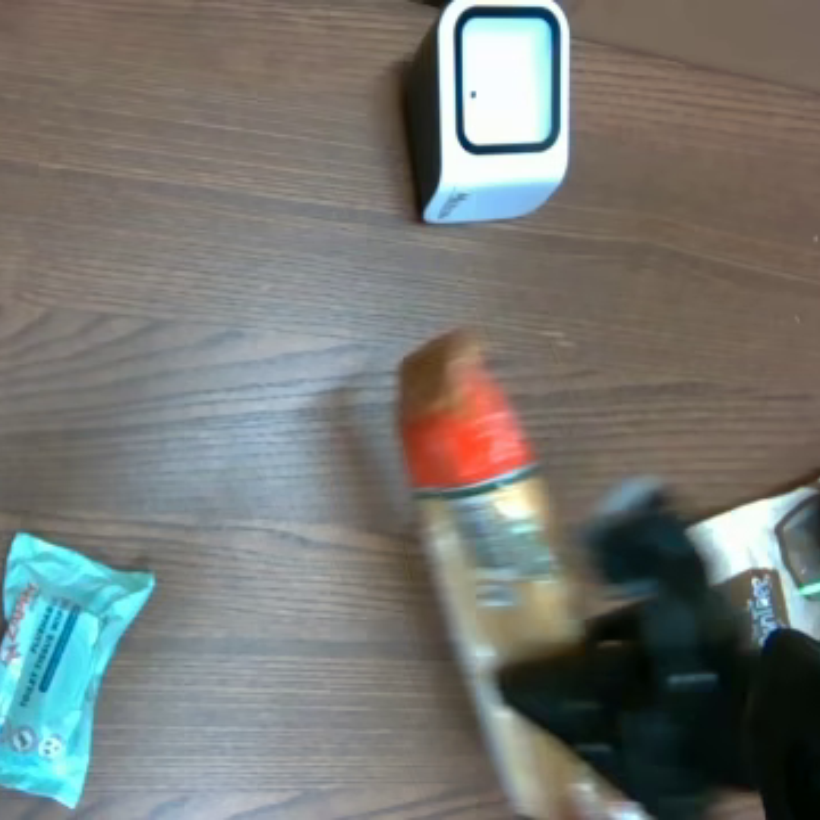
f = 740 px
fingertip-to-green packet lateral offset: Left: 146 millimetres.
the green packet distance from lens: 413 millimetres.
